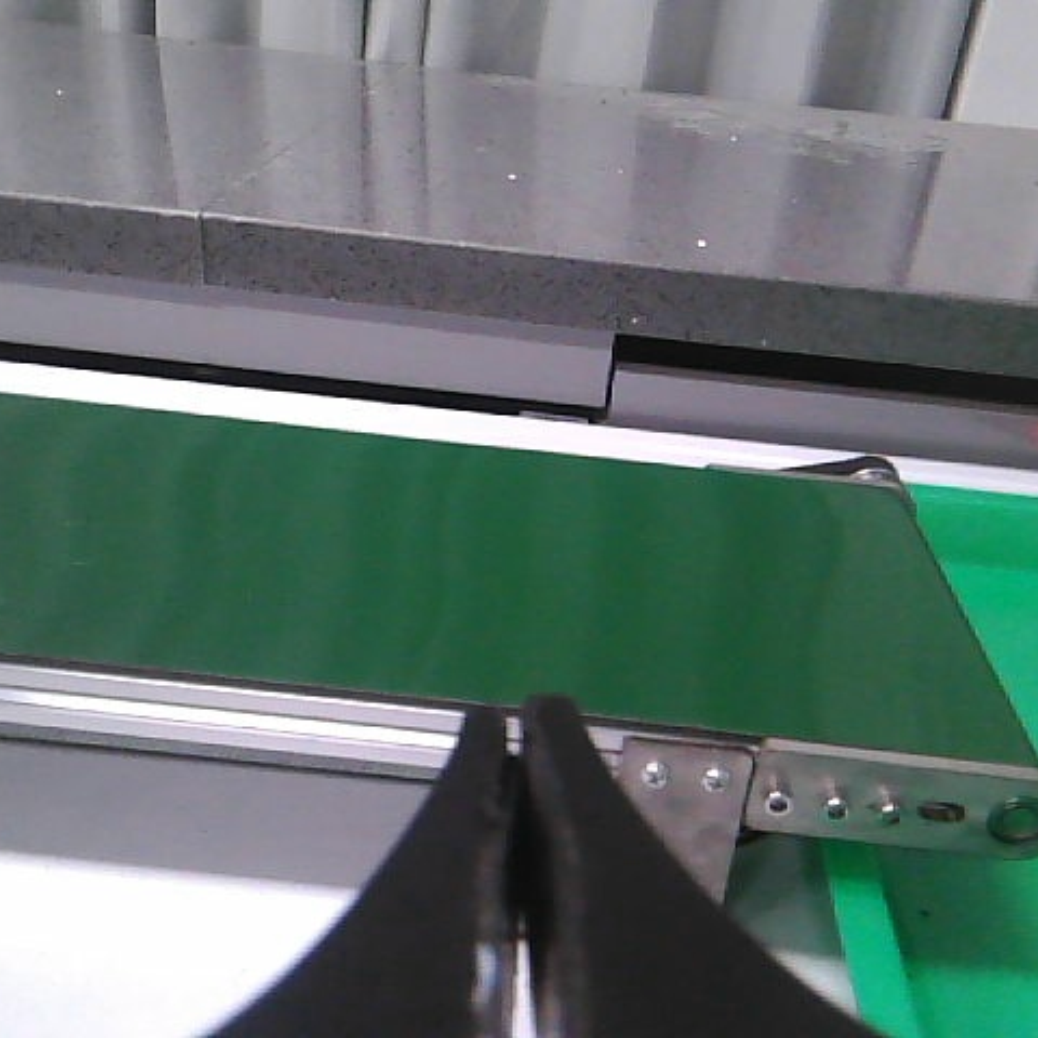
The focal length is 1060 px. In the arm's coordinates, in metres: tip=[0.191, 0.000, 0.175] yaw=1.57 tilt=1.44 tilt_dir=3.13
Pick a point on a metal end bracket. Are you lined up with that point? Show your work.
Metal end bracket: at (866, 803)
Spot straight below the gripper: below the picture
Gap right in the picture ≈ 0.092 m
Gap up in the picture ≈ 0.116 m
Picture right, in the arm's axes = (cos(yaw), sin(yaw)) = (cos(1.57), sin(1.57)) = (0.001, 1.000)
Picture up, in the arm's axes = (-sin(yaw), cos(yaw)) = (-1.000, 0.001)
Move = gap right * picture right + gap up * picture up = 0.092 * (0.001, 1.000) + 0.116 * (-1.000, 0.001) = (-0.116, 0.092) m
New position = tip + move = (0.191, 0.000) + (-0.116, 0.092) = (0.075, 0.092) m
Length of the move = sqrt((-0.116)^2 + 0.092^2) = 0.148 m
Lined up (within 0.02 m)? 0.148 >= 0.02, so no
